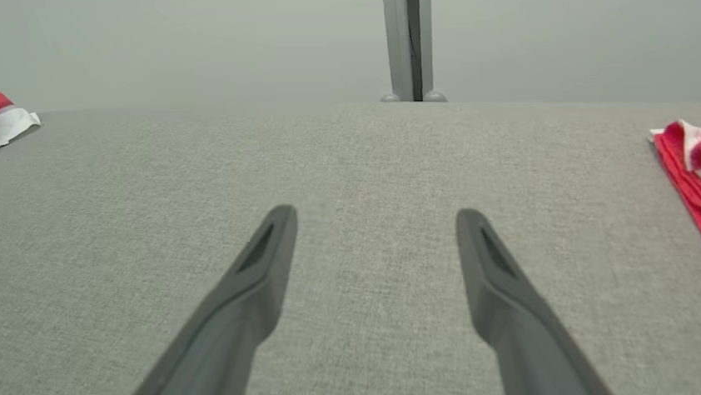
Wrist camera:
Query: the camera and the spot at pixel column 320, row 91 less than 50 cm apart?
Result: No
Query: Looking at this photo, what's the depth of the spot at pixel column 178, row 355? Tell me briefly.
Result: It's 6.8 cm away.
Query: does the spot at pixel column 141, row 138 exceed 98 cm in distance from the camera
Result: No
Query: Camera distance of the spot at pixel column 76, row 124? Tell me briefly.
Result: 47.6 cm or so.
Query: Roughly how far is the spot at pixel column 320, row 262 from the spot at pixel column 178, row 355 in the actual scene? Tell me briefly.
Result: It's about 15.6 cm.
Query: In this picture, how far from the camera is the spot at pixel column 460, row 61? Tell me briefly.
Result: 63.4 cm or so.
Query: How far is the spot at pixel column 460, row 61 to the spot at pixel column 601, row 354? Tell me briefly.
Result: Around 55.8 cm, point to point.
